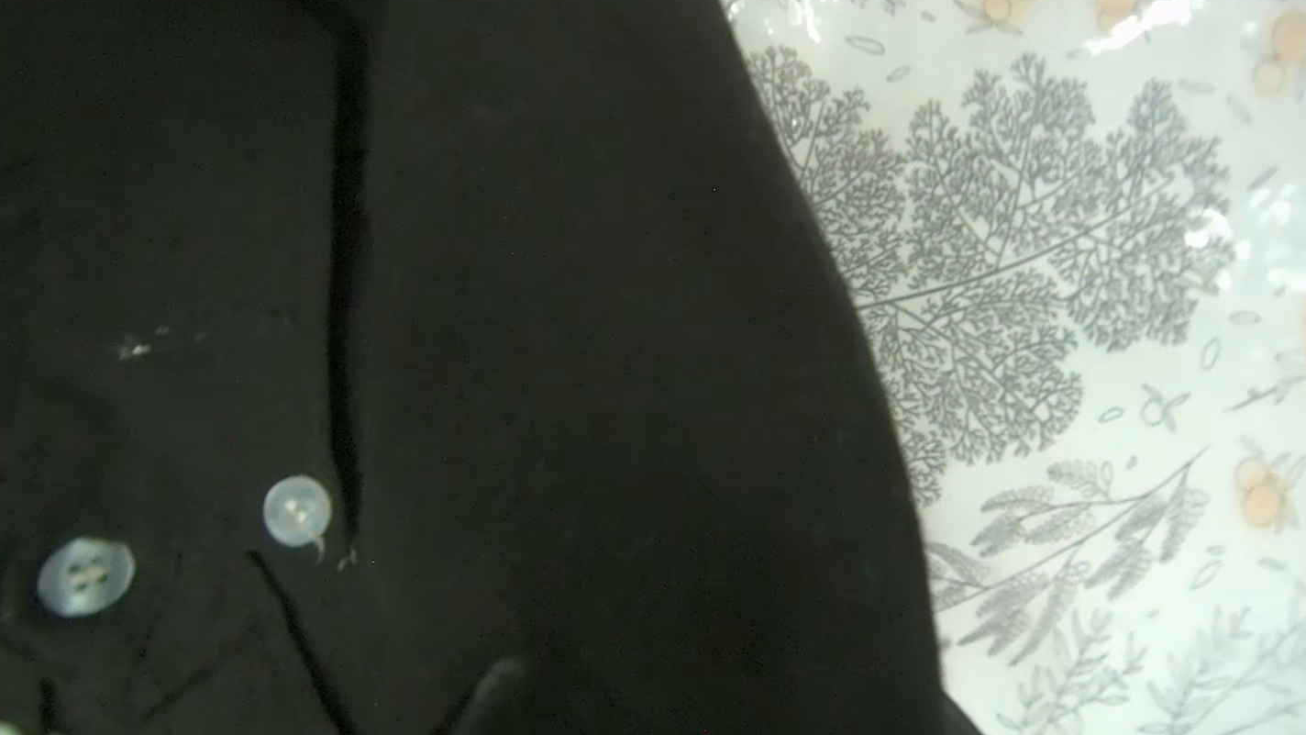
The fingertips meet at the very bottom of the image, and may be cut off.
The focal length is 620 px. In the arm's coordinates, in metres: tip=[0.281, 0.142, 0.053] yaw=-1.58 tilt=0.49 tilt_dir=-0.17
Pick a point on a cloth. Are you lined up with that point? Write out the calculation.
Cloth: at (270, 195)
Spot straight below the gripper: (677, 597)
Gap right in the image ≈ -0.077 m
Gap up in the image ≈ 0.077 m
Image right, in the arm's axes = (cos(yaw), sin(yaw)) = (cos(-1.58), sin(-1.58)) = (-0.009, -1.000)
Image up, in the arm's axes = (-sin(yaw), cos(yaw)) = (1.000, -0.009)
Move = gap right × image right + gap up × image up = -0.077 × (-0.009, -1.000) + 0.077 × (1.000, -0.009) = (0.078, 0.076) m
New position = tip + move = (0.281, 0.142) + (0.078, 0.076) = (0.359, 0.218) m
Length of the move = √(0.078² + 0.076²) = 0.109 m
Lined up (within 0.02 m)? 0.109 ≥ 0.02, so no
